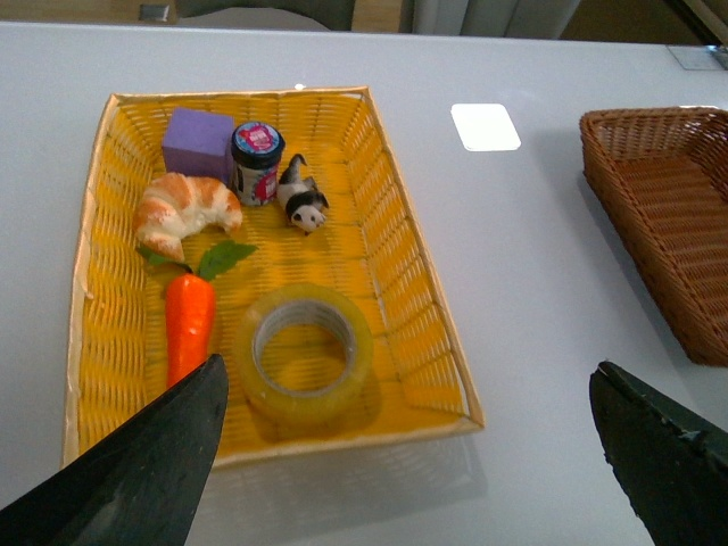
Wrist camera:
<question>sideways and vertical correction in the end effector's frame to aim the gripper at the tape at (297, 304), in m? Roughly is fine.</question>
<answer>Move 0.06 metres to the left and 0.14 metres down.</answer>
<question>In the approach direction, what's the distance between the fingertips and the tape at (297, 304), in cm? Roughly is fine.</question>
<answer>The tape at (297, 304): 24 centimetres.</answer>
